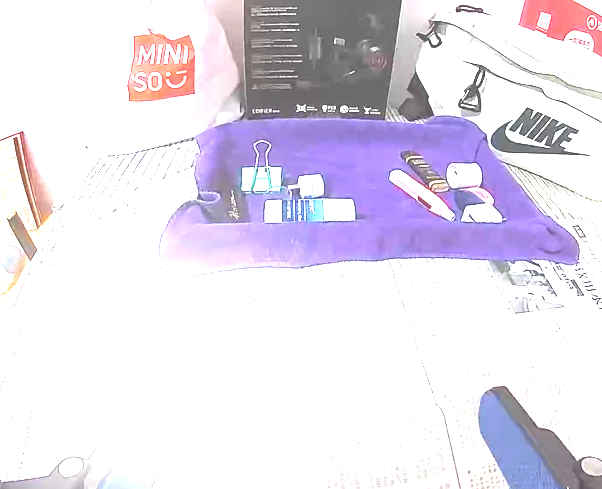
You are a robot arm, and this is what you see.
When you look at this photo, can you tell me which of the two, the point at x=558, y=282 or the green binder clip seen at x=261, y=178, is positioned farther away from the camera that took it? The green binder clip seen at x=261, y=178.
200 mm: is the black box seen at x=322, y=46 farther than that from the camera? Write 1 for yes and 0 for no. 1
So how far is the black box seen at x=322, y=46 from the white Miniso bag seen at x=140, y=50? 239 mm.
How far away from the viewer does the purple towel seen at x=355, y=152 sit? 441 mm.
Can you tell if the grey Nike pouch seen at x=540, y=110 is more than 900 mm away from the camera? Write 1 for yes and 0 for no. 0
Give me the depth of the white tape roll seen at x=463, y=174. 373 mm.
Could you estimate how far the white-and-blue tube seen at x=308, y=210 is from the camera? 302 mm.
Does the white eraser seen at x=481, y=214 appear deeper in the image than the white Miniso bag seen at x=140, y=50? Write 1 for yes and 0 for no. 0
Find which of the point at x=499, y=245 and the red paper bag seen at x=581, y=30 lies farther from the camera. The red paper bag seen at x=581, y=30.
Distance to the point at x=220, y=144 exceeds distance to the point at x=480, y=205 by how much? 76 mm.
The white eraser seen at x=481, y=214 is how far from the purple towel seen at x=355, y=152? 184 mm.
